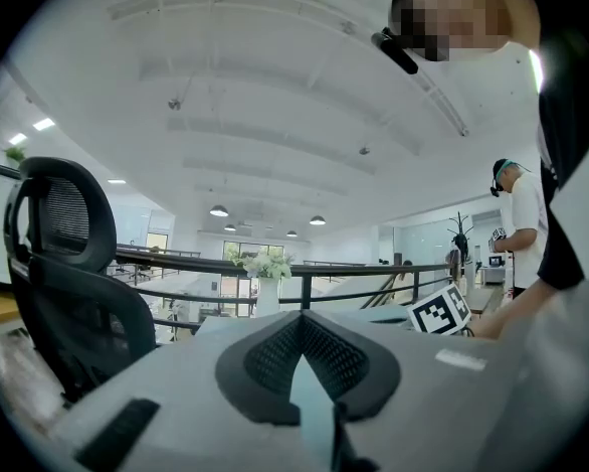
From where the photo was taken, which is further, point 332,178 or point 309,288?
point 332,178

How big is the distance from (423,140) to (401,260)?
2840 mm

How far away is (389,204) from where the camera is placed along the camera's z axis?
357.8cm

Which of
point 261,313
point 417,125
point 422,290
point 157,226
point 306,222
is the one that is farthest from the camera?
point 306,222

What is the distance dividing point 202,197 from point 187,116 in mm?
3309

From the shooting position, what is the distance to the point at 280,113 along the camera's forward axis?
2.410 meters

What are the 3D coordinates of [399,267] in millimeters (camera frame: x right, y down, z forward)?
(1062, 316, 1332)

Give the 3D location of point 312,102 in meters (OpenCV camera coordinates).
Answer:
(0.292, -2.326, 2.121)

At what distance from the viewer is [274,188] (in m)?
5.013

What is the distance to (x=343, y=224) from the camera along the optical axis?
17.514 ft

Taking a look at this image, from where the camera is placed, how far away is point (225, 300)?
84.3 cm

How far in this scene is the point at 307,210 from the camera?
6.367 metres

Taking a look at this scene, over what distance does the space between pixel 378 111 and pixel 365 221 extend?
3035 millimetres

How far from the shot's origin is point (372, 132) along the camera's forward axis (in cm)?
258.1

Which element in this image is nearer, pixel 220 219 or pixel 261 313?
pixel 261 313

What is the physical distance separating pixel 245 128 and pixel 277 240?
14.808 feet

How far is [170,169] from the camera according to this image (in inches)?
137.98

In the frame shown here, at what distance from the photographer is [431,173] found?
8.052ft

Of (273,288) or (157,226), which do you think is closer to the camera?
(273,288)

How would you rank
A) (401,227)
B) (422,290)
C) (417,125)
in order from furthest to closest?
1. (401,227)
2. (422,290)
3. (417,125)

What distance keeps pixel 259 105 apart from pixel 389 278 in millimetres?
4627

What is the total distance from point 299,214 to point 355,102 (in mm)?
4796

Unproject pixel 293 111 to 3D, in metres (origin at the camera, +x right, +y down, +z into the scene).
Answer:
(-0.020, -2.313, 2.348)
